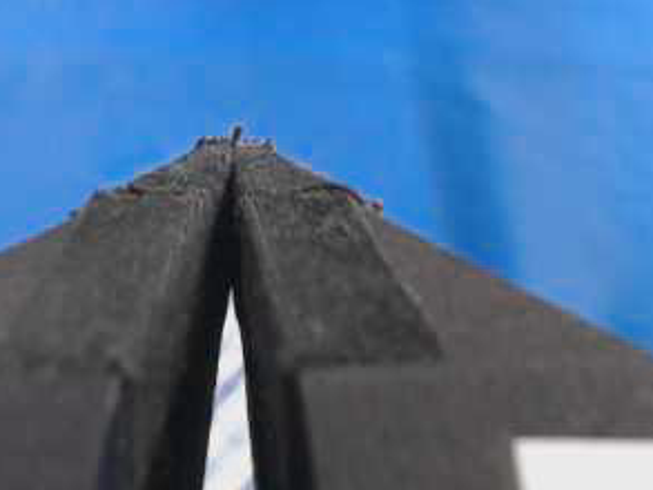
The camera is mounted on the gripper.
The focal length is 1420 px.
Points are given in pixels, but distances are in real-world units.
How far do you reckon the spot at pixel (538, 464) is from the spot at pixel (607, 355)?
approx. 1.1 cm

what is distance between the spot at pixel (600, 228) and the spot at pixel (143, 108)
approx. 20.9 cm

Is the spot at pixel (518, 145) less than 30 cm from the camera? Write 1 for yes and 0 for no.
0

If you measured straight from the spot at pixel (195, 172) to the spot at pixel (518, 145) with a ruler, what would you get?
approx. 50.1 cm

